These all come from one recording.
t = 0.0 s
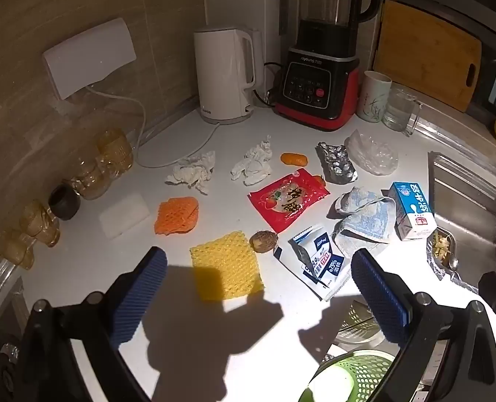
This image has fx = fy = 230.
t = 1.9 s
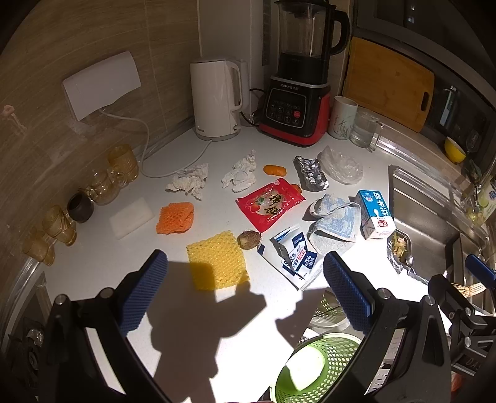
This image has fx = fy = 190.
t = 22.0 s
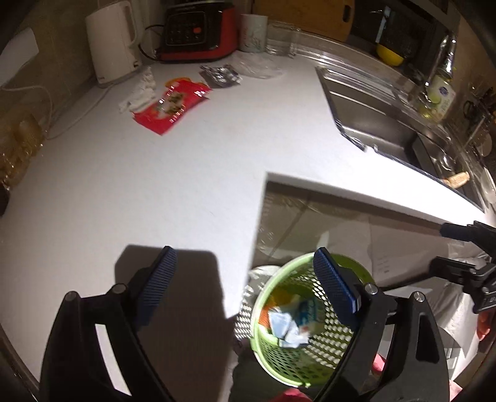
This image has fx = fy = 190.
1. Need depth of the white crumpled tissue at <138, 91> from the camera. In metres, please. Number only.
0.279
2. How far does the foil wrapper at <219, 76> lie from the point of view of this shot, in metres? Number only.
0.335
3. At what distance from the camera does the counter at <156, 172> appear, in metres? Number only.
0.206
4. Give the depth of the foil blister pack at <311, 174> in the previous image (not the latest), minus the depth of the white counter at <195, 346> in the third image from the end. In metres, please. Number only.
0.209
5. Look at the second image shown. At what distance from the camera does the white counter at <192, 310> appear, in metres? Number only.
0.258
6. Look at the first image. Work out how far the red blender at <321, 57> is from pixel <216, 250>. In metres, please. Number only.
0.460
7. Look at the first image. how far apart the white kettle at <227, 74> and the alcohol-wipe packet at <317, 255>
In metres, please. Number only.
0.431
